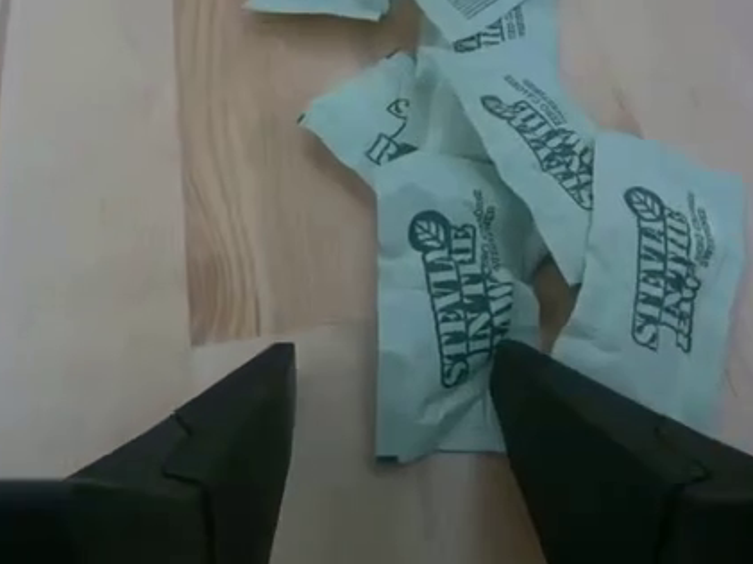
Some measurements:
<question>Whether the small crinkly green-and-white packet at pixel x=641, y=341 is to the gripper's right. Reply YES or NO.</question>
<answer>YES</answer>
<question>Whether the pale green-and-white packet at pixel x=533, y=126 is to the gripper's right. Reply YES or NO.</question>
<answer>YES</answer>
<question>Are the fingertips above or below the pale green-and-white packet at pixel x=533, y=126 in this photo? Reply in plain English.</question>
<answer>In the photo, the fingertips are below the pale green-and-white packet at pixel x=533, y=126.</answer>
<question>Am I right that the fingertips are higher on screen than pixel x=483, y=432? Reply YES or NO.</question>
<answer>YES.</answer>
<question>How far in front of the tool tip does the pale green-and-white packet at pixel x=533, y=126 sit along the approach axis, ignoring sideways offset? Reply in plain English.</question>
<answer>The gripper's remaining advance to be level with the pale green-and-white packet at pixel x=533, y=126 is 1 in.</answer>
